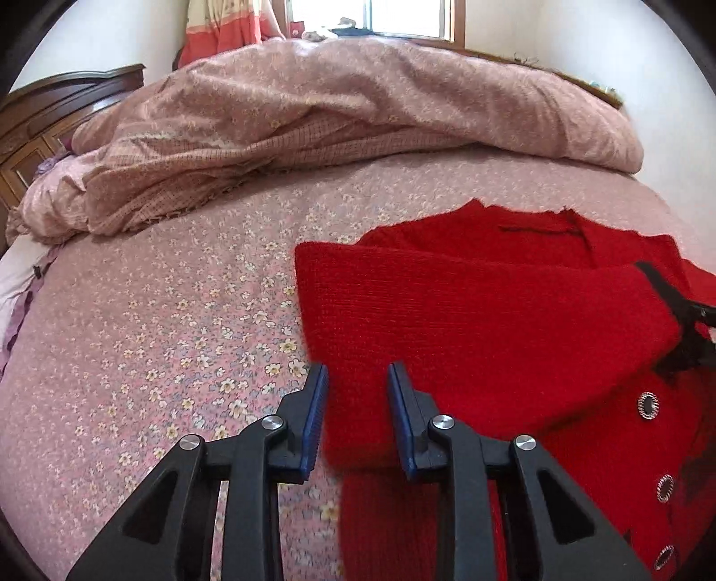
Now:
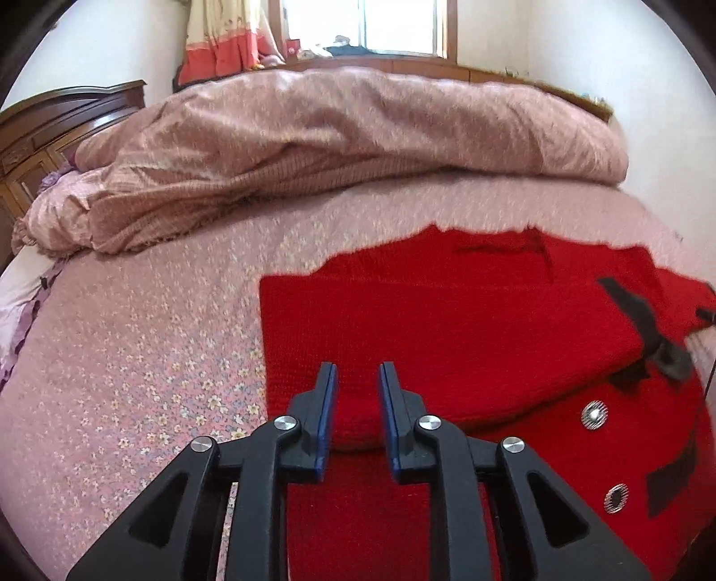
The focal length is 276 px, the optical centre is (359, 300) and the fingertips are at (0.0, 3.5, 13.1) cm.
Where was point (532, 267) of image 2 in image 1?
[572, 250]
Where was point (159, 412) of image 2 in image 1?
[166, 422]
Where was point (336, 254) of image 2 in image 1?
[375, 228]
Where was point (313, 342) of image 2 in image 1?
[358, 328]
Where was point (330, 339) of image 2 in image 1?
[373, 326]
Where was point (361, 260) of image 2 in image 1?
[404, 235]
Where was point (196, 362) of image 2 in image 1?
[210, 357]
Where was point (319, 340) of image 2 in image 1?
[364, 326]
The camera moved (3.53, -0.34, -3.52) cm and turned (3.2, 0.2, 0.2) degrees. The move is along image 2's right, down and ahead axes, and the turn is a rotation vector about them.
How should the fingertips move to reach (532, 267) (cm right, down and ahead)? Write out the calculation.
In image 1: (572, 250)
Lens distortion: too large to triangulate
Depth ≈ 25.4 cm
Right of the camera ≈ 18.7 cm
Down from the camera ≈ -3.5 cm
Offset = (right, down, depth) - fingertips = (18.7, -3.5, 25.4) - (0.0, 3.5, 13.1) = (18.7, -7.0, 12.3) cm
Is that point where the fingertips would close? no
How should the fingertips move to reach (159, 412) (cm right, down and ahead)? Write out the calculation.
In image 1: (166, 422)
Lens distortion: too large to triangulate
Depth ≈ 16.3 cm
Right of the camera ≈ -15.9 cm
Down from the camera ≈ 8.9 cm
Offset = (right, down, depth) - fingertips = (-15.9, 8.9, 16.3) - (0.0, 3.5, 13.1) = (-15.9, 5.4, 3.2) cm
Is that point where the fingertips would close? no
